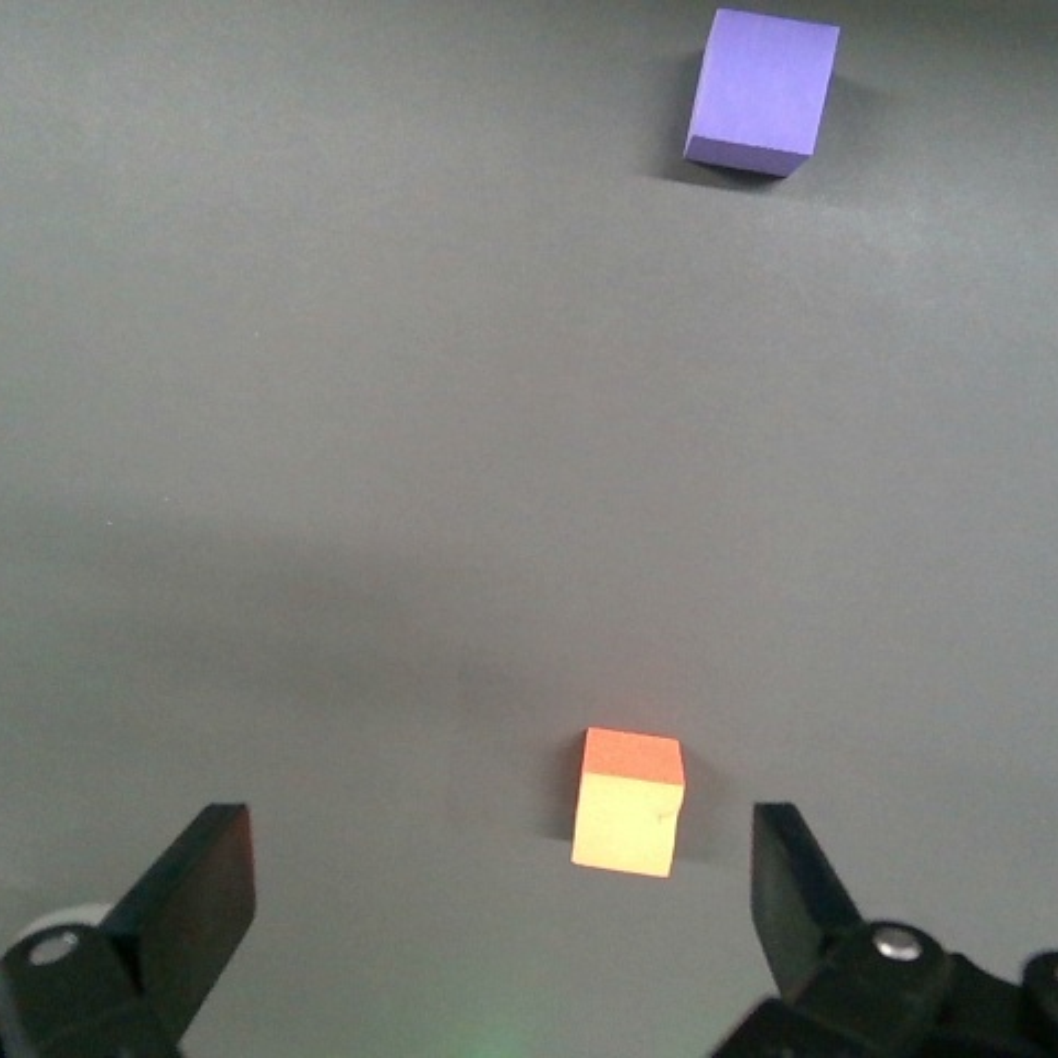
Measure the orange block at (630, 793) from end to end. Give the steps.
Physical size ≈ 8.1 cm
Edges: (620, 869), (639, 736)
Apparent size = √((639 − 620)² + (869 − 736)²) = 134 px
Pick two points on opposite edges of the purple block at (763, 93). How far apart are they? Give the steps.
Physical size ≈ 6.4 cm
Edges: (698, 80), (824, 105)
Apparent size = √((824 − 698)² + (105 − 80)²) = 128 px
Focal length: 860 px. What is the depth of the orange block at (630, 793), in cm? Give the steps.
Distance from the camera = focal length × physical size ÷ apparent size = 860 × 8.1 ÷ 134 = 52.0 cm
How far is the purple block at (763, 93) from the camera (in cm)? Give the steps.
Distance from the camera = focal length × physical size ÷ apparent size = 860 × 6.4 ÷ 128 = 43.0 cm
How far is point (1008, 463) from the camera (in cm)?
50.4
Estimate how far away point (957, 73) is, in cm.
46.4
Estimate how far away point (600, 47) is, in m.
0.48
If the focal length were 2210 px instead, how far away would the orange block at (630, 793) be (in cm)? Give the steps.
Distance from the camera = focal length × physical size ÷ apparent size = 2210 × 8.1 ÷ 134 = 133.6 cm
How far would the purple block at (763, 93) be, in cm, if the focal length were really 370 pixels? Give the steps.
Distance from the camera = focal length × physical size ÷ apparent size = 370 × 6.4 ÷ 128 = 18.5 cm
